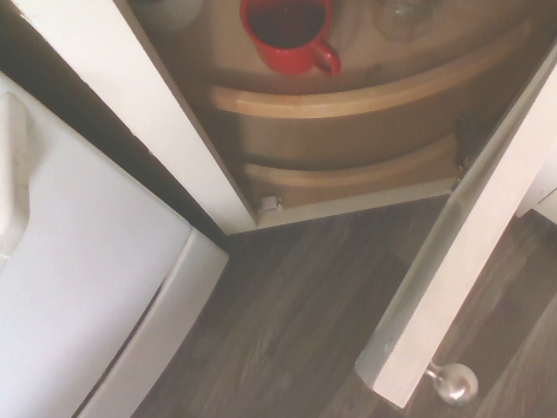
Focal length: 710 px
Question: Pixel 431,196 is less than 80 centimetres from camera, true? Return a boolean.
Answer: False

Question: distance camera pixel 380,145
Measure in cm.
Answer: 105.0 centimetres.

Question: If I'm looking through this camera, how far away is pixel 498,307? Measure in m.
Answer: 1.160 metres.

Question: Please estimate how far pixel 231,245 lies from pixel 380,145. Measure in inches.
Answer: 12.7 inches.

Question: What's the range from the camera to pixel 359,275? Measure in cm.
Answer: 118.8 centimetres.

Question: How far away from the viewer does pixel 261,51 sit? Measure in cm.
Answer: 74.7 centimetres.

